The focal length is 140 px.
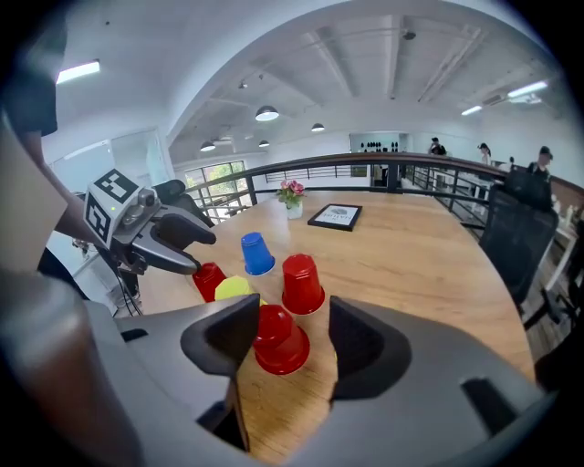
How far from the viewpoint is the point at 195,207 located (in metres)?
1.185

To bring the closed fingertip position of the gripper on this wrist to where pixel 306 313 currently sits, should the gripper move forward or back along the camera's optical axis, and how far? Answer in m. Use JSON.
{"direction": "forward", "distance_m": 0.091}

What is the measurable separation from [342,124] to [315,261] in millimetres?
6198

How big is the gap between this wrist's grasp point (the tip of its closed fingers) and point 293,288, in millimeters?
86

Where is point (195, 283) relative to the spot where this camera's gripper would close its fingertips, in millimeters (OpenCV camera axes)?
(-155, 33, 83)

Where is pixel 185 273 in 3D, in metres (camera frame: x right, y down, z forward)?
(-0.148, 0.058, 0.155)

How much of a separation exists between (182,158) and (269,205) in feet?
17.687

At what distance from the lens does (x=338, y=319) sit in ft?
0.257

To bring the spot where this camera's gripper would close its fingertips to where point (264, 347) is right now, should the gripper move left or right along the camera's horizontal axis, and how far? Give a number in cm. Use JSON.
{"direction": "left", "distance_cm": 2.2}

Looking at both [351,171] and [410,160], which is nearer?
[410,160]

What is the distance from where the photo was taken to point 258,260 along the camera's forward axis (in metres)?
0.285

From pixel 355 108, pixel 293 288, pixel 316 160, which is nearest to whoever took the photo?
pixel 293 288

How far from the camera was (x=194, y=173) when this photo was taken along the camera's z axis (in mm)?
4492

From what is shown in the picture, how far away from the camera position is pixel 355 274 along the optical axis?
25.4 cm

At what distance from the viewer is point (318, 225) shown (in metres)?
0.453

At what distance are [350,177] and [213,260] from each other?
5.583 meters

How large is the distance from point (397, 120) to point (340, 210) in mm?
6011

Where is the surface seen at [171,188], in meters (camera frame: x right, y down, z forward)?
(-1.086, -0.370, 0.946)

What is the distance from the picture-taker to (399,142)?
4297mm

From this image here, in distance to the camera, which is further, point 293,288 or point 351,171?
point 351,171

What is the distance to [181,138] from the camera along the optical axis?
3442 mm

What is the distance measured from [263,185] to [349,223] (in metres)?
7.125

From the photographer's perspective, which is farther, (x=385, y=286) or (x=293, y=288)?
(x=385, y=286)

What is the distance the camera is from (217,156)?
15.712ft

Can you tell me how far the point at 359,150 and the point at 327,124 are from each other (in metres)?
1.799

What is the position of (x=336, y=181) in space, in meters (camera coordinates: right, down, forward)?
(1.739, -2.036, 5.490)

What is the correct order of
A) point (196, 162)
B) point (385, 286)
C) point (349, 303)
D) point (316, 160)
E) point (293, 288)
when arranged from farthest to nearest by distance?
point (196, 162)
point (316, 160)
point (385, 286)
point (293, 288)
point (349, 303)
